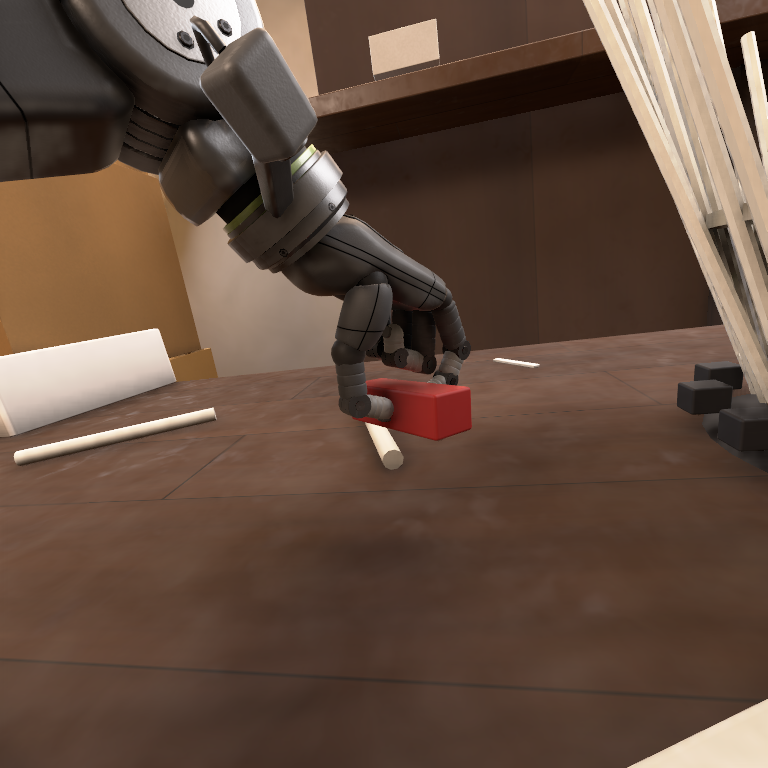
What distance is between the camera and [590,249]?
1240mm

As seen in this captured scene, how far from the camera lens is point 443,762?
0.120 meters

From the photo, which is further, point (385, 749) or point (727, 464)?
point (727, 464)

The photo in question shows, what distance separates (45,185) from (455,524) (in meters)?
1.153

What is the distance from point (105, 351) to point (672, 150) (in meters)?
0.857

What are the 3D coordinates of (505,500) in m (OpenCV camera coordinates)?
(0.080, 0.077, 0.252)

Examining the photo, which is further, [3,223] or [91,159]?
[3,223]

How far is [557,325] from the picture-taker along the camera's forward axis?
4.319 feet

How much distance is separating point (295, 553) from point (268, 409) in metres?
0.345

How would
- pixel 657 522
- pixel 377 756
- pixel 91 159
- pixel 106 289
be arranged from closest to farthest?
pixel 377 756
pixel 91 159
pixel 657 522
pixel 106 289

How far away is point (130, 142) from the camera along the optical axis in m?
0.156

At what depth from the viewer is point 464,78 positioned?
90.4cm

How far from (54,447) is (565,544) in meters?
0.558

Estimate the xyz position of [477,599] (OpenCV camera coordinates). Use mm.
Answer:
(44, 100, 178)

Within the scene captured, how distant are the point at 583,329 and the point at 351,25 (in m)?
1.217

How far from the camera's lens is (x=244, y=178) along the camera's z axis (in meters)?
0.152

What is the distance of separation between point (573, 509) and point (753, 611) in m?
0.087

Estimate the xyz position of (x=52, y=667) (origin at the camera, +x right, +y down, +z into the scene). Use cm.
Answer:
(-15.1, 12.9, 17.4)

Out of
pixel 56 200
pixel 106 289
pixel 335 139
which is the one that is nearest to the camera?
pixel 56 200

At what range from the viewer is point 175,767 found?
0.421 ft

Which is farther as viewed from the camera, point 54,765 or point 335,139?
point 335,139

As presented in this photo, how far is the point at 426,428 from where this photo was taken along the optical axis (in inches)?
8.00

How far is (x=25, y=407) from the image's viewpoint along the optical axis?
0.600 metres
